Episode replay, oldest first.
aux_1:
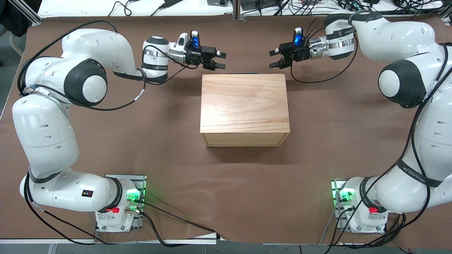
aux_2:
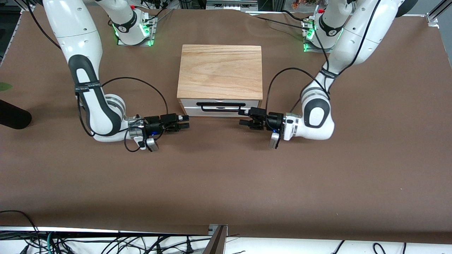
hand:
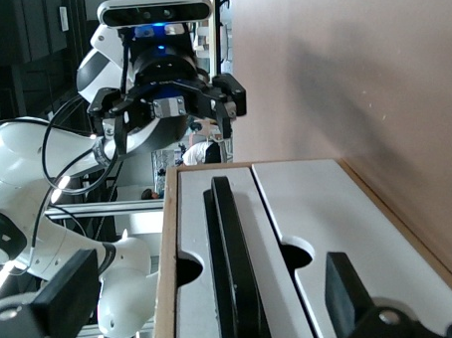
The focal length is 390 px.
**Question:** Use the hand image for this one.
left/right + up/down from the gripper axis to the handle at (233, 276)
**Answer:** 0.3 inches to the right and 1.3 inches down

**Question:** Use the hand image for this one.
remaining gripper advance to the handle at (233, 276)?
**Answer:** 1.8 inches

